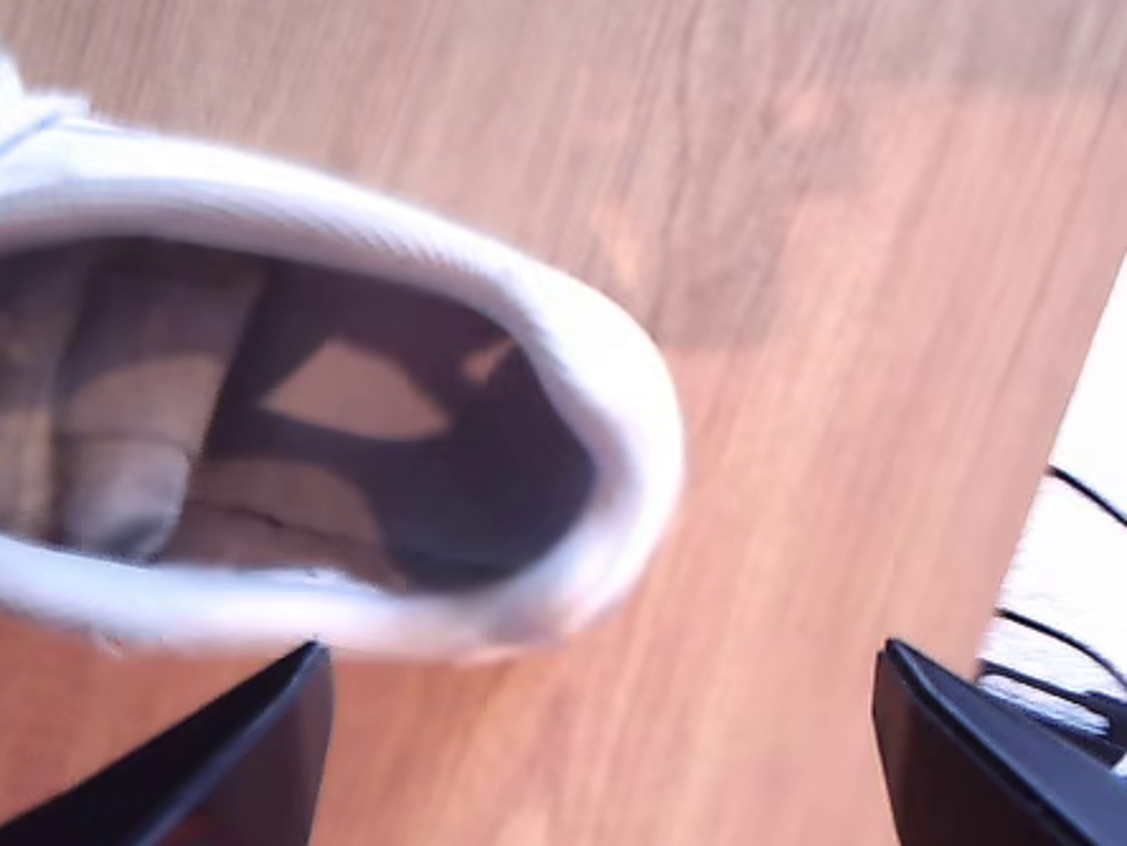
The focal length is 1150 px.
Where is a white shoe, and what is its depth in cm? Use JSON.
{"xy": [171, 392], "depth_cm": 20.7}
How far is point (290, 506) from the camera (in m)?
0.251
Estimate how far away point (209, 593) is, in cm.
18.2
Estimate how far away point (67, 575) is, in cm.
17.1
